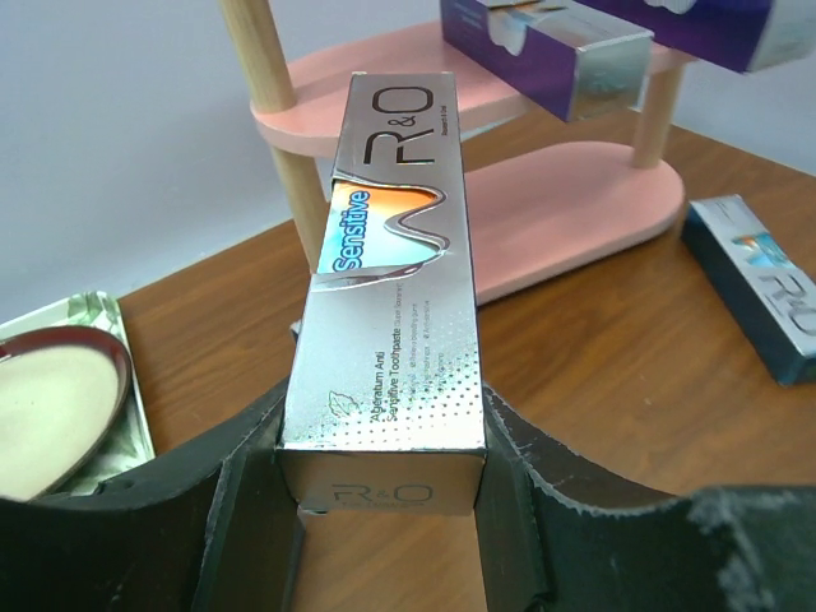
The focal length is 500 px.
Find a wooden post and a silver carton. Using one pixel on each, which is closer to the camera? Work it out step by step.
Wooden post: at (664, 83), depth ≈ 46.3 cm
Silver carton: at (384, 423), depth ≈ 11.0 cm
Comparison: 11.0 < 46.3
Closer: silver carton
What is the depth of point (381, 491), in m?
0.118
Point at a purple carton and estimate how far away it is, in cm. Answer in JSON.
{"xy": [576, 60], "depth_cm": 25.6}
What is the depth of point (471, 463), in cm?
11.0
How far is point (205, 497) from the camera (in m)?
0.075
